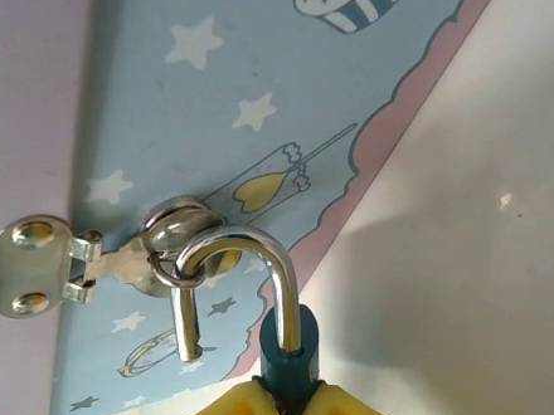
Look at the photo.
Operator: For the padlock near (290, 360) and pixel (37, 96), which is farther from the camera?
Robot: the padlock near (290, 360)
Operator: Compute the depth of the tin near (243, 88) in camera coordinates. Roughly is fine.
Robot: 0.07 m
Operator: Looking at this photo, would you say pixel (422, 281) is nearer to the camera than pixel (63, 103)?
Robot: no
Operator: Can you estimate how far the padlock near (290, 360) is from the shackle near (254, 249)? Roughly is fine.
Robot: 0.02 m
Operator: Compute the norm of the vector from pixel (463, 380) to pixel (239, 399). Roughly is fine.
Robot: 0.04 m
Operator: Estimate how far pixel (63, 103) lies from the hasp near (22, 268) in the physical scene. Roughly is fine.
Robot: 0.03 m
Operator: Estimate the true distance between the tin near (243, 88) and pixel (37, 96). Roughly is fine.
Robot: 0.03 m
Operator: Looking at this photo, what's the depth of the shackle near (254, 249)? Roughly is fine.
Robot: 0.08 m
